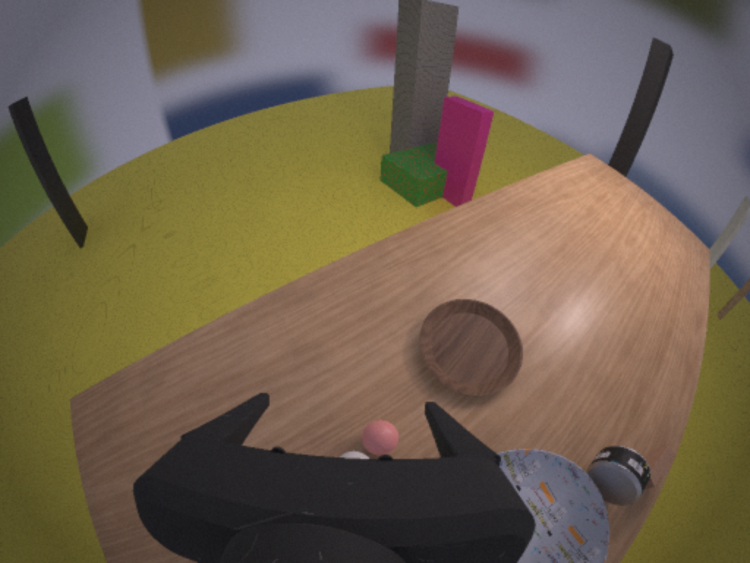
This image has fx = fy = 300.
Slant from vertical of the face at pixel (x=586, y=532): 68°
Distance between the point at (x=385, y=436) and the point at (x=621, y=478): 280 millimetres
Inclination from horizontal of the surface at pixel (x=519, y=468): 24°
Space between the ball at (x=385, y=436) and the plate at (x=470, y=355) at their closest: 81 millimetres
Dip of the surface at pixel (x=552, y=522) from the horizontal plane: 0°
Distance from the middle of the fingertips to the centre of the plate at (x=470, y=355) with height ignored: 205 millimetres
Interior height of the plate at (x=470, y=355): 10 millimetres
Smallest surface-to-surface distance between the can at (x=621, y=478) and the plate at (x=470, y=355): 156 millimetres
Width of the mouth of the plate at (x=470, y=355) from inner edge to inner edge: 142 millimetres
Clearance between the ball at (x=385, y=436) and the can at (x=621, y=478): 242 millimetres
